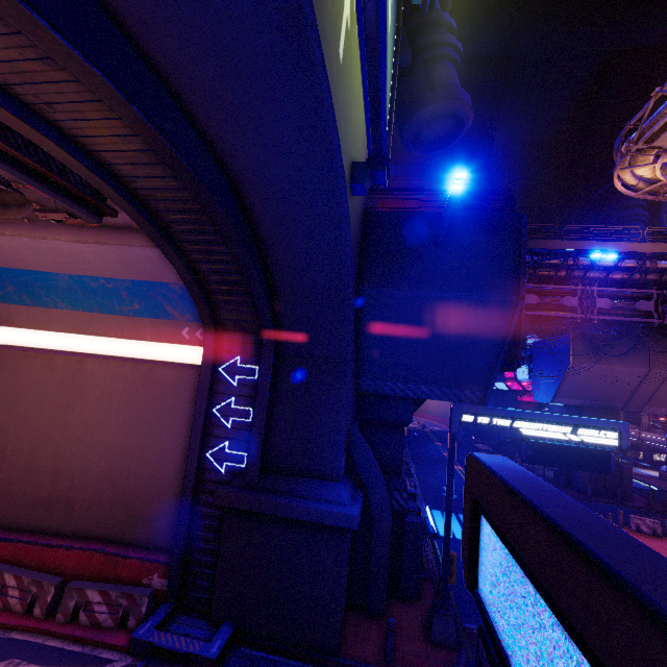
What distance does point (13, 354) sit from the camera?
490 inches

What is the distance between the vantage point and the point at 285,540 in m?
9.99

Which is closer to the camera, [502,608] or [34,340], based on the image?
[502,608]

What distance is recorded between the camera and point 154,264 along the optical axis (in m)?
10.2

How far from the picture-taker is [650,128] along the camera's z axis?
19734 millimetres

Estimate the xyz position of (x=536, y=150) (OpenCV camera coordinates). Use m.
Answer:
(47.52, -42.88, 78.19)

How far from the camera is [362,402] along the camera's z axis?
1385cm

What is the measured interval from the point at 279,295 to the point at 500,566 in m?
9.38

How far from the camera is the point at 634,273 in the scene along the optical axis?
24422 mm

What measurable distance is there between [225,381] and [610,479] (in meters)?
34.1

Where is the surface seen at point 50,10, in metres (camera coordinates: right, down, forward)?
(-2.95, -3.36, 3.48)

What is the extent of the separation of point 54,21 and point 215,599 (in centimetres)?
1310

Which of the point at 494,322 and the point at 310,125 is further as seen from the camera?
the point at 494,322

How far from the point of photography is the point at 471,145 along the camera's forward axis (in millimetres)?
67438

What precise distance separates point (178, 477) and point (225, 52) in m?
12.1

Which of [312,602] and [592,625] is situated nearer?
[592,625]

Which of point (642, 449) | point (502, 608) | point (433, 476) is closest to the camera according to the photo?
point (502, 608)

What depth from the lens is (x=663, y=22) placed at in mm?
53125

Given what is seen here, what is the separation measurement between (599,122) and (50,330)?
8741 cm

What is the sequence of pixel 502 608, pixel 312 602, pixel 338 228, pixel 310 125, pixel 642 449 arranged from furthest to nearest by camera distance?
pixel 642 449
pixel 312 602
pixel 338 228
pixel 310 125
pixel 502 608

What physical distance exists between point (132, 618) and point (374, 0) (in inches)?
592

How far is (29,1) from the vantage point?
3.28 meters

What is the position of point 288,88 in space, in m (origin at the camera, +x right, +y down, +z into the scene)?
(-0.69, -3.71, 5.05)
